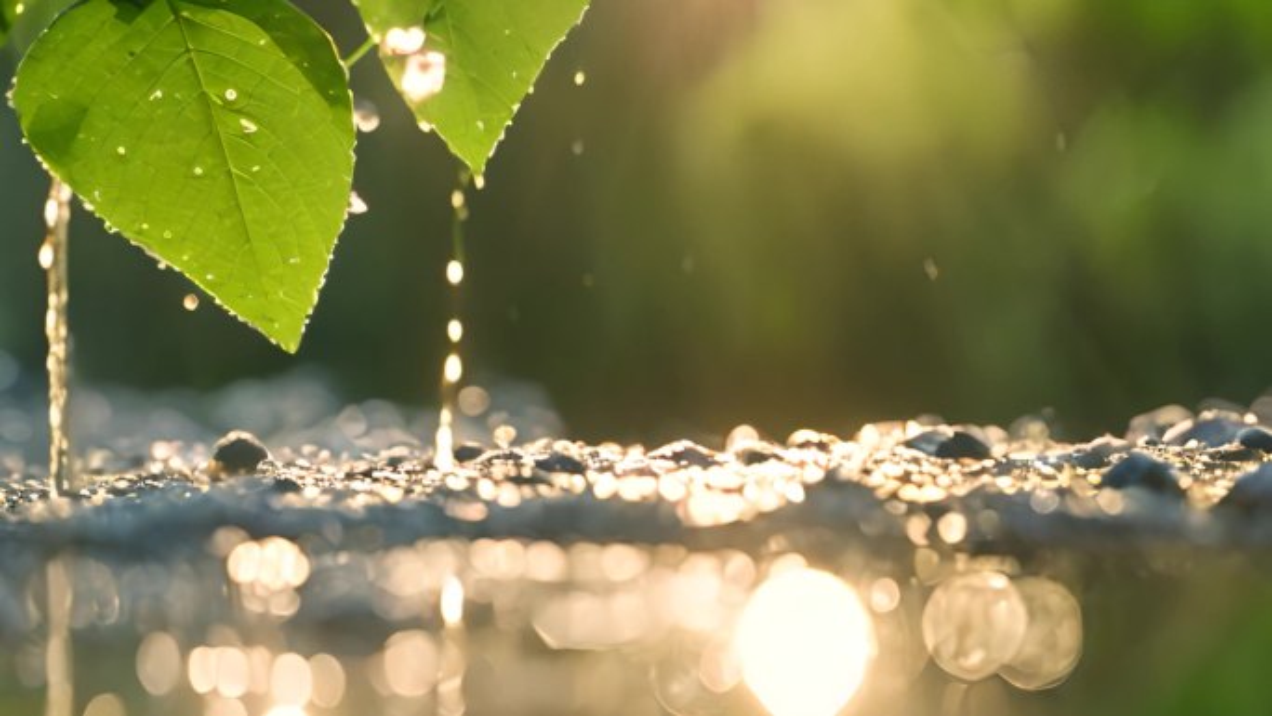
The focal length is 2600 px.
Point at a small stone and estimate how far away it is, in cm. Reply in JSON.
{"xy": [1205, 432], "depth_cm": 49.9}
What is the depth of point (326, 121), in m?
0.331
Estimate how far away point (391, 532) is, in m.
0.410
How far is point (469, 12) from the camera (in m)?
0.327
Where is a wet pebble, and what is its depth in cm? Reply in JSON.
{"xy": [949, 445], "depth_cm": 49.5}
